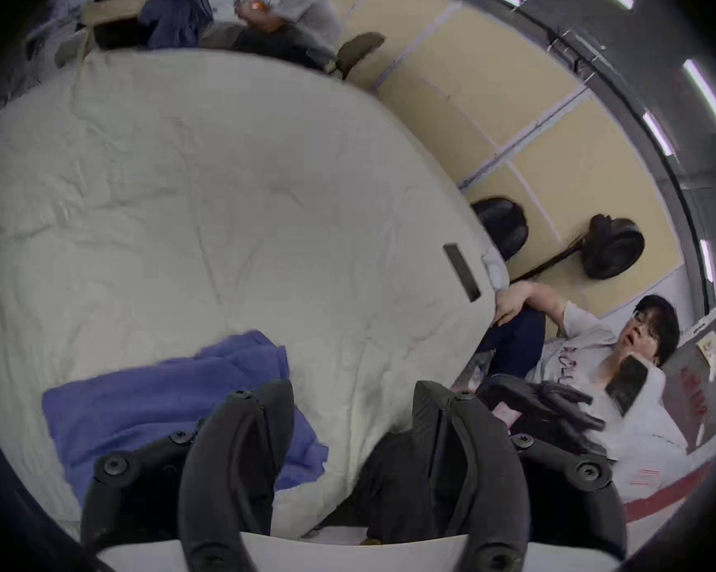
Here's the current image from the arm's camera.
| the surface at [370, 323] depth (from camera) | 33.6 cm |
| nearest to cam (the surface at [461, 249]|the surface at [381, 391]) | the surface at [381, 391] |
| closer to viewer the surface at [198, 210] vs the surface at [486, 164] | the surface at [198, 210] |
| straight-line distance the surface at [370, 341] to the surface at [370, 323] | 2.8 cm |
